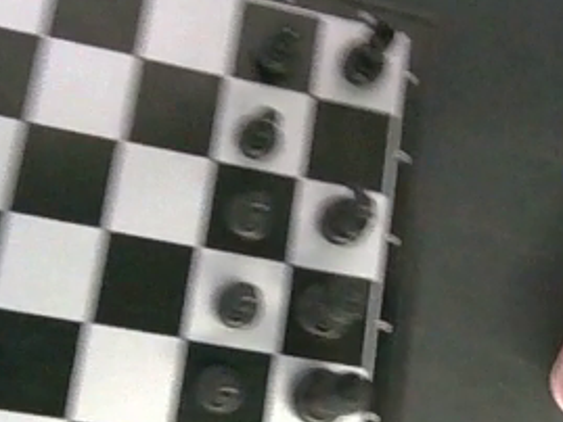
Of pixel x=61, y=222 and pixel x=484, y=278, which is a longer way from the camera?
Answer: pixel x=484, y=278
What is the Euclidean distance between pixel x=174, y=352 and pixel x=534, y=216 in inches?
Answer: 6.1 inches
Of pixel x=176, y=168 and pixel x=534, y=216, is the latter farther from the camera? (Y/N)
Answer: Y
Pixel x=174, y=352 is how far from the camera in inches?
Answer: 10.5 inches
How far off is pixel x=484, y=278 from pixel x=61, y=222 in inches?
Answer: 6.2 inches
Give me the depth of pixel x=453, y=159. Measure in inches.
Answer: 12.8 inches
